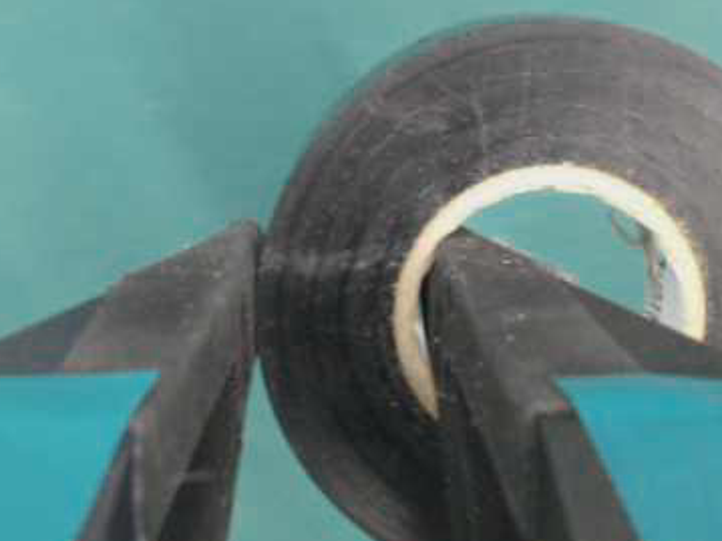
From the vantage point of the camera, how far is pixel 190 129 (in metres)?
0.226

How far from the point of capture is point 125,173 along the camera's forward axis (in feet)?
0.745

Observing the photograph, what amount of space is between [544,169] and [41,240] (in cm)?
11.9

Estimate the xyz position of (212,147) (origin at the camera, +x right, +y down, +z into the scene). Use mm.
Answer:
(-26, -22, 226)

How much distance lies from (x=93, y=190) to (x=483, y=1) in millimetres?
77

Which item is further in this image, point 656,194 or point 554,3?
point 554,3

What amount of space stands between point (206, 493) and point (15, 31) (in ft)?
0.404

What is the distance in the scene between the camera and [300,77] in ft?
0.735

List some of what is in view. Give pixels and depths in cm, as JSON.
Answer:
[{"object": "black tape roll", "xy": [566, 256], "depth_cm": 23.2}]

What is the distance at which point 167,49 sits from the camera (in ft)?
0.729

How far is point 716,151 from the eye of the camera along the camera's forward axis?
0.140m

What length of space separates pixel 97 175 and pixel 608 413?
0.154 meters

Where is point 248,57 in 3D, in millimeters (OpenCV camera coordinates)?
(-20, -37, 223)

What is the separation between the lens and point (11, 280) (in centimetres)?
23.1

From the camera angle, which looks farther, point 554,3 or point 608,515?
point 554,3

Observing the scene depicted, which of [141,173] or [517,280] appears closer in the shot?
[517,280]

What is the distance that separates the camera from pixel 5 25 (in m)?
0.220

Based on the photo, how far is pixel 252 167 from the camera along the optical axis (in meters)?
0.227
